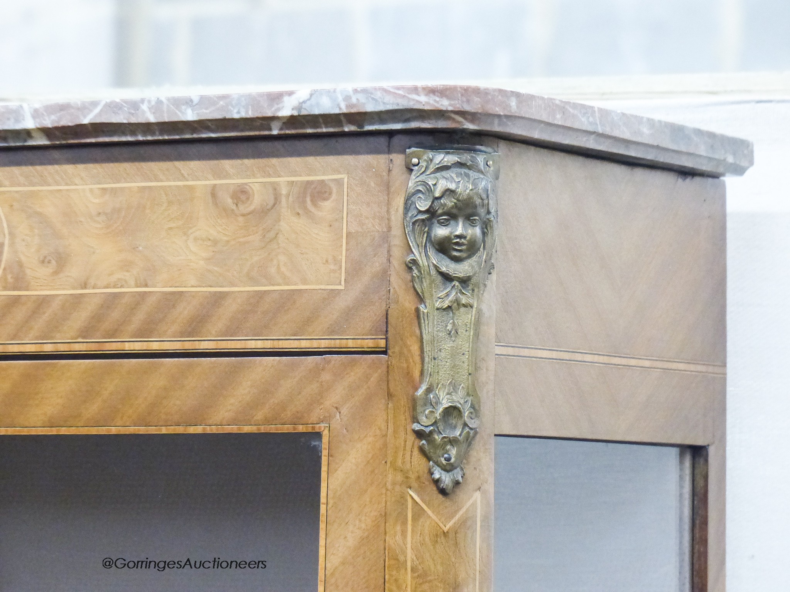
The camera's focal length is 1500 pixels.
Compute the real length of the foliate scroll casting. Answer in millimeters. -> 170 mm
